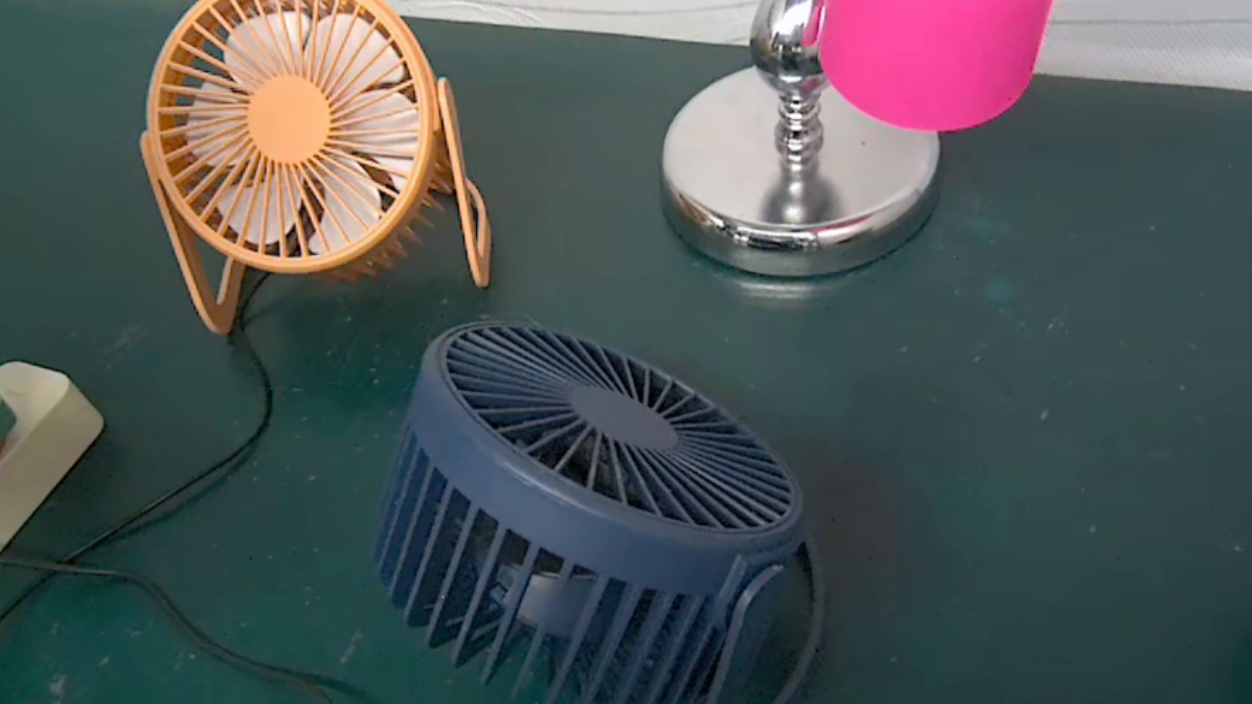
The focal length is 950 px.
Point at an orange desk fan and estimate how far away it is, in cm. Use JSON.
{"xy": [303, 125], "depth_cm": 43.1}
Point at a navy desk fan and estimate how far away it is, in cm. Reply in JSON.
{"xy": [596, 527], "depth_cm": 24.8}
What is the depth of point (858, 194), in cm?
47.5
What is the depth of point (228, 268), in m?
0.480
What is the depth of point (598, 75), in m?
0.603
